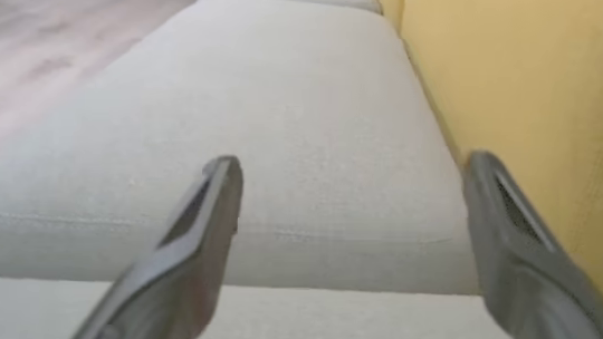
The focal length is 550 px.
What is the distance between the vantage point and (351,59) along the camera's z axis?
38.14 inches

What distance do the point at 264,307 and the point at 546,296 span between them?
333 millimetres

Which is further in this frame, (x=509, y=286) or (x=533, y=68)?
(x=533, y=68)

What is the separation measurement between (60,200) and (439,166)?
413 mm

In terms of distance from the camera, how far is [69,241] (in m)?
0.546

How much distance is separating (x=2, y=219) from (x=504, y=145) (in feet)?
1.757

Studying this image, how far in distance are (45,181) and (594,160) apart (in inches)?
20.73

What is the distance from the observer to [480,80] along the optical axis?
736 mm

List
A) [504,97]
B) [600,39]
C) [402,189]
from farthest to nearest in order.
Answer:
[504,97], [402,189], [600,39]

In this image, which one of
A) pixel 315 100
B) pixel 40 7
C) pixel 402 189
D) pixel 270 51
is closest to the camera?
pixel 402 189

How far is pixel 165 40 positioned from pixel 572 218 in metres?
0.759

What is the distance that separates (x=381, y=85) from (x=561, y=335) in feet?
2.693

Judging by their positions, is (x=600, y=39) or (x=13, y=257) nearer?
(x=600, y=39)

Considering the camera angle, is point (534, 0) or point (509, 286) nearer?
point (509, 286)

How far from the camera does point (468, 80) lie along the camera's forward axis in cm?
78.7

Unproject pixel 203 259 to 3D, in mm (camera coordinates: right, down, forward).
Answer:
(-15, 14, 88)

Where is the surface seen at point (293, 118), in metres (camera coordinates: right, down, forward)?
(-0.010, -0.064, 0.695)

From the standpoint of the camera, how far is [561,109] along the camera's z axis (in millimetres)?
511

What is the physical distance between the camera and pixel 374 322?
1.261 ft

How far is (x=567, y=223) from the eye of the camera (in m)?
0.512

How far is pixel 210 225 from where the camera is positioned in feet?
0.306

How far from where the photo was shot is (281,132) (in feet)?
2.157

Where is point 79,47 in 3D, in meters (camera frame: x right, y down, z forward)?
(-0.835, -0.465, 2.121)
